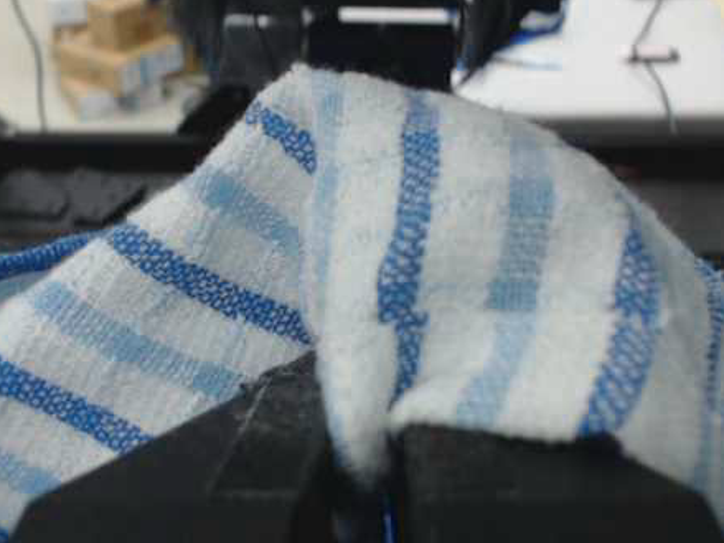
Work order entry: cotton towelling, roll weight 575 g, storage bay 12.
Estimate the distance from the camera to the spot at (619, 48).

~108.8 cm

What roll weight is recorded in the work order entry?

The recorded roll weight is 575 g.

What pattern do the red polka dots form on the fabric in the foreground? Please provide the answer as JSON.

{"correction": "The fabric does not have red polka dots; it has blue stripes on white."}

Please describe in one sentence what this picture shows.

A striped cloth in white and shades of blue is draped between the dark jaws of a gripper, with a blurred workspace and some cardboard boxes in the background.

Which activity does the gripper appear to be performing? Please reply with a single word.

Grasping

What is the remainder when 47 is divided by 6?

The remainder is five.

